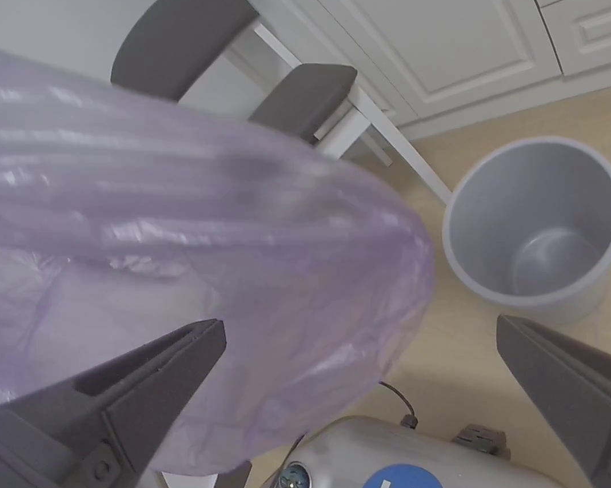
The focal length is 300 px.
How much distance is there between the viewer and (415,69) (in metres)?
0.593

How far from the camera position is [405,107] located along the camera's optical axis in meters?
0.721

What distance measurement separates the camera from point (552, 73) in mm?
431

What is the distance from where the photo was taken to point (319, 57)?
672mm

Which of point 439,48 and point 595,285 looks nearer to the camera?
point 595,285

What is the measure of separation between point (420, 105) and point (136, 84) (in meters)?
0.734

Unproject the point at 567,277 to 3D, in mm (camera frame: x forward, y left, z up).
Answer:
(394, -438, -81)

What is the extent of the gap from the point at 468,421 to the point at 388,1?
0.815 m

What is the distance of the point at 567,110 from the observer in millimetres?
467

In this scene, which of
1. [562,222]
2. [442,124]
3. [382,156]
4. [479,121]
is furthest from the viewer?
[382,156]

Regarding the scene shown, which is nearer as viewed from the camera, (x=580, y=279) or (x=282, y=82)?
(x=580, y=279)

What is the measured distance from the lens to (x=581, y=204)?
319mm

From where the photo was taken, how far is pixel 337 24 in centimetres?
55.8

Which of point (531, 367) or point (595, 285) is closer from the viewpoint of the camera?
point (531, 367)

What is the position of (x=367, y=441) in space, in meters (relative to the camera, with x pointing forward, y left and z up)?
(0.323, -0.064, -0.236)

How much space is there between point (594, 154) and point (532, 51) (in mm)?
376

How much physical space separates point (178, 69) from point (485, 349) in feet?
2.869

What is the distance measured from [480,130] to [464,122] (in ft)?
0.179

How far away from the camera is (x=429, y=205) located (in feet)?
2.315

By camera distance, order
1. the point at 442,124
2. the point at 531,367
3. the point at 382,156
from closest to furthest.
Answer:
the point at 531,367 < the point at 442,124 < the point at 382,156

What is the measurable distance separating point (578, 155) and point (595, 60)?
37.9 cm

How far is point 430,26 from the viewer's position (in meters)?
0.471

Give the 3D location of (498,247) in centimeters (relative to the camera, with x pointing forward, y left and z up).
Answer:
(43.8, -32.0, -1.8)
